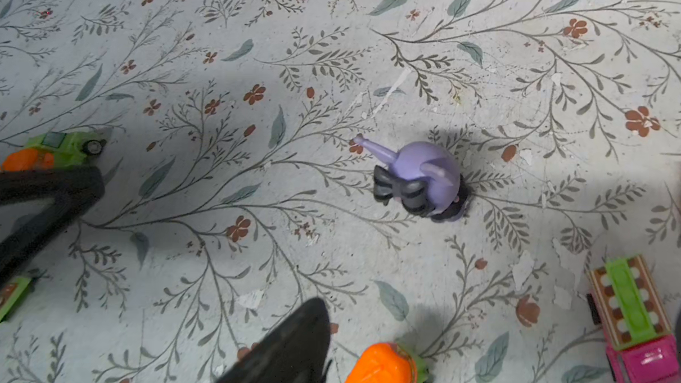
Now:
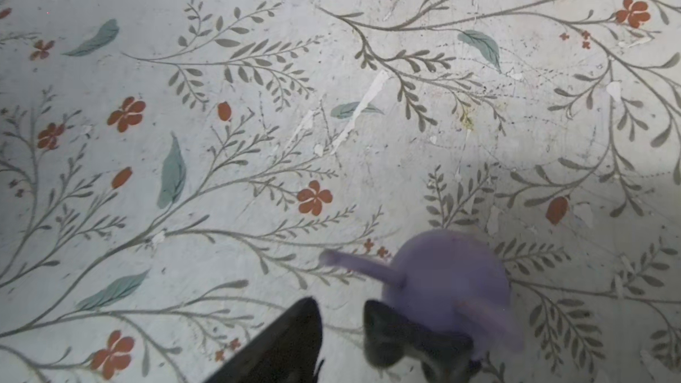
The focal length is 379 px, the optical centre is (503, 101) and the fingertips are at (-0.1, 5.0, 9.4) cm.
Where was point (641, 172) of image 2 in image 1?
[568, 130]
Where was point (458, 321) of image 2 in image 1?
[422, 173]
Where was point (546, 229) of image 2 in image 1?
[501, 165]
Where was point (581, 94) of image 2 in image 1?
[533, 81]
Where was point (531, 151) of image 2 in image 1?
[496, 116]
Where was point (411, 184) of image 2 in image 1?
[418, 136]
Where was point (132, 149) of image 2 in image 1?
[256, 114]
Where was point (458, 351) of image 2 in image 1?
[420, 190]
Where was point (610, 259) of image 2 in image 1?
[540, 184]
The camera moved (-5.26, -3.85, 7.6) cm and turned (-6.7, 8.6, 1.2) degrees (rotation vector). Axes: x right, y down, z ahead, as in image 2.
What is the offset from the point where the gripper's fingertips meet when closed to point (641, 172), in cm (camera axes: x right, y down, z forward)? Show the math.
In image 1: (568, 130)
Lens distortion: small
Corrected for the turn = (568, 130) rotated by (6.7, -8.6, -1.2) degrees = (510, 85)
Disparity in x = 510 - 641 = -131 px
Pixels from centre = 510 - 503 = 7 px
Depth = (focal length * move right - pixels from centre * move ahead) / disparity = (379 * (-5.26) - 7 * 7.6) / (-131) = (-1993.54 - 53.2) / (-131) = -2046.74 / (-131) = 15.6 cm
Right of the camera ~ 5.7 cm
Down from the camera ~ 2.7 cm
From the fingertips = (right, down, depth) - fingertips = (5.7, 2.7, 15.6) - (-0.1, 5.0, 9.4) = (5.8, -2.3, 6.2) cm
Between the fingers? no
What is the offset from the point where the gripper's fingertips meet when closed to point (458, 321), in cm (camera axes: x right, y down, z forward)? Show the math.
In image 1: (422, 173)
Lens distortion: small
Corrected for the turn = (422, 173) rotated by (6.7, -8.6, -1.2) degrees = (363, 132)
Disparity in y = 132 - 321 = -189 px
Pixels from centre = 132 - 101 = 31 px
Depth = (focal length * move down - pixels from centre * move ahead) / disparity = (379 * (-3.85) - 31 * 7.6) / (-189) = (-1459.15 - 235.6) / (-189) = -1694.75 / (-189) = 9.0 cm
Right of the camera ~ -1.1 cm
Down from the camera ~ 4.9 cm
From the fingertips = (right, down, depth) - fingertips = (-1.1, 4.9, 9.0) - (-0.1, 5.0, 9.4) = (-1.0, -0.1, -0.4) cm
Between the fingers? yes
